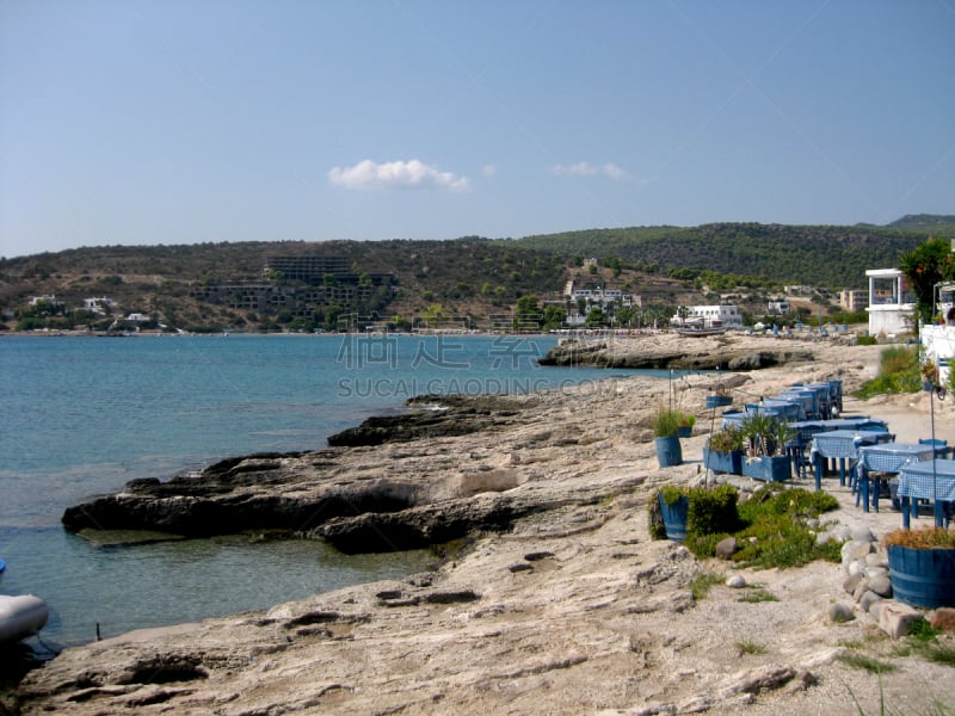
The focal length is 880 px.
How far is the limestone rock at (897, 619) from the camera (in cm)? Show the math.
Opposite edges: (877, 618), (922, 618)
Real span ~ 30.4 cm
Apparent span = 922 - 877 = 45 px
Distance = focal length * real span / apparent span = 880 * 30.4 / 45 = 594.5 cm
